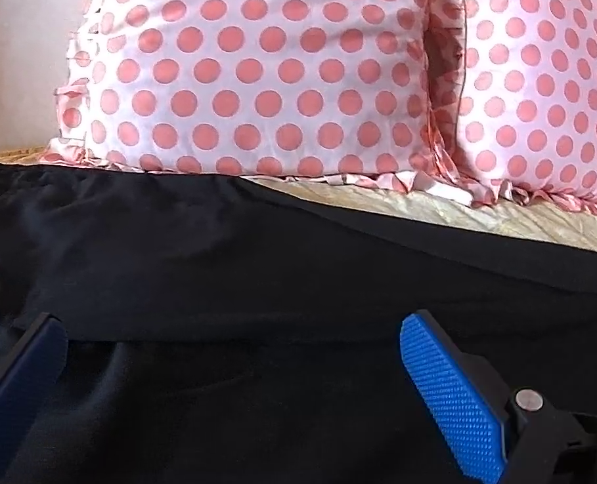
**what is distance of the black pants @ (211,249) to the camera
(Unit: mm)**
Looks like 287 mm.

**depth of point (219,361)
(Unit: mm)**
Maybe 209 mm.

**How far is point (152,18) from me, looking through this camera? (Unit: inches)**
Roughly 14.6 in.

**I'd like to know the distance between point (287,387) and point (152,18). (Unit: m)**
About 0.392 m, straight-line.

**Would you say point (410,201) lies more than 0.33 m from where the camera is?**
yes

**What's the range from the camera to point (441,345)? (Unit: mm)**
I'd say 100 mm.

